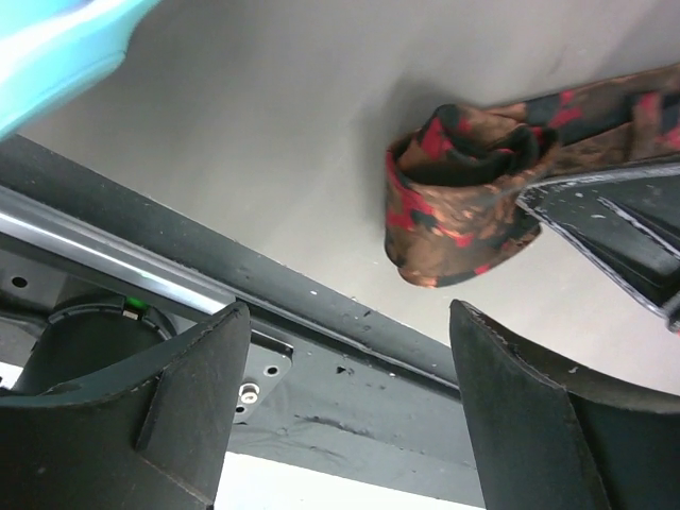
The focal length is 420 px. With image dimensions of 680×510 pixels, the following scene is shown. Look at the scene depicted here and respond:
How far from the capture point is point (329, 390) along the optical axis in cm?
29.5

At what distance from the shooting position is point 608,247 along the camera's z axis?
0.186 metres

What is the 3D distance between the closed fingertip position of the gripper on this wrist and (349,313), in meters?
0.133

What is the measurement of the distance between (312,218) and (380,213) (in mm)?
37

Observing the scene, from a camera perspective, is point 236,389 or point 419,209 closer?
point 236,389

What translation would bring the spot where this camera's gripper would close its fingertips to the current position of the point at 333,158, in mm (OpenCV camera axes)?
(-7, -67, 55)

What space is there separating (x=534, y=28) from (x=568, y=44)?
0.021m

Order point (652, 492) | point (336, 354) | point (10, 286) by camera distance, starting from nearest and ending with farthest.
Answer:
point (652, 492) < point (10, 286) < point (336, 354)

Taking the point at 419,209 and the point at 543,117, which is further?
the point at 543,117

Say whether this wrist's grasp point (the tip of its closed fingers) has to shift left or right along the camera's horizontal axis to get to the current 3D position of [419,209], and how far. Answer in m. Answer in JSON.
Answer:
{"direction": "right", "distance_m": 0.031}

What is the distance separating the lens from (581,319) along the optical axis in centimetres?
31.4

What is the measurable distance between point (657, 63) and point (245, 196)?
0.725 feet

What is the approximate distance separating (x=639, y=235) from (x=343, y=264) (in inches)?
5.63

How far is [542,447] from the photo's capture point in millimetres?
76

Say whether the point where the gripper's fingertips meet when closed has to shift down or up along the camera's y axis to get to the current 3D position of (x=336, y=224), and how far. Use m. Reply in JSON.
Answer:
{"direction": "up", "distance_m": 0.036}

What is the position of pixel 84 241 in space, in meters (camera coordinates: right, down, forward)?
(-0.129, -0.007, 0.204)

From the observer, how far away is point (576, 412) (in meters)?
0.064

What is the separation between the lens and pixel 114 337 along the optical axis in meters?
0.191

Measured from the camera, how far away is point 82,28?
0.111m

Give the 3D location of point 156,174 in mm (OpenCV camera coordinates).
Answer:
(-87, -37, 191)

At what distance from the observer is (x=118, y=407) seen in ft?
0.218

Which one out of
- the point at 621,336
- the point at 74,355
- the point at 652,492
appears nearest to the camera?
the point at 652,492

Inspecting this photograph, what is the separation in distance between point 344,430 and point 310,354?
88 millimetres

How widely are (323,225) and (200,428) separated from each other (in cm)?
13.9

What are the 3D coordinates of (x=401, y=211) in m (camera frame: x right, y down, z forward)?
(0.025, -0.020, 0.186)

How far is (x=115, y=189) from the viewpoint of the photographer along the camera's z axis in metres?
0.196

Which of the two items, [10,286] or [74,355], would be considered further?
[10,286]
